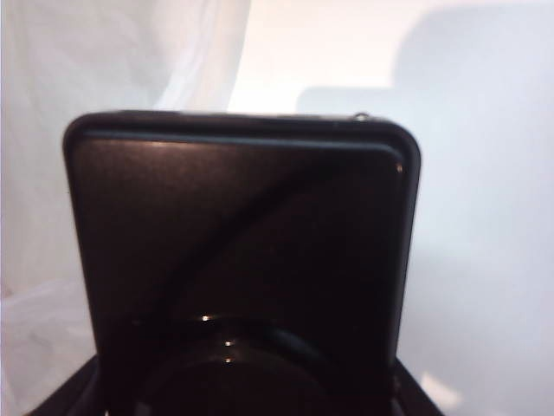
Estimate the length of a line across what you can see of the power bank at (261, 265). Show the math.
Real span ≈ 6.6 cm
Opposite edges: (82, 263), (406, 268)
Apparent span = sqrt((406 - 82)^2 + (268 - 263)^2) = 324 px
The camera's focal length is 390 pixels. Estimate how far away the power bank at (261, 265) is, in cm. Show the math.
Distance = focal length * real span / apparent span = 390 * 6.6 / 324 = 7.9 cm
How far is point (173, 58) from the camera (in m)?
0.20
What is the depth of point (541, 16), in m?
0.13
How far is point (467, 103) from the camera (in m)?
0.14
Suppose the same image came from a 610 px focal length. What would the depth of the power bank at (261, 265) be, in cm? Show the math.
Distance = focal length * real span / apparent span = 610 * 6.6 / 324 = 12.4 cm
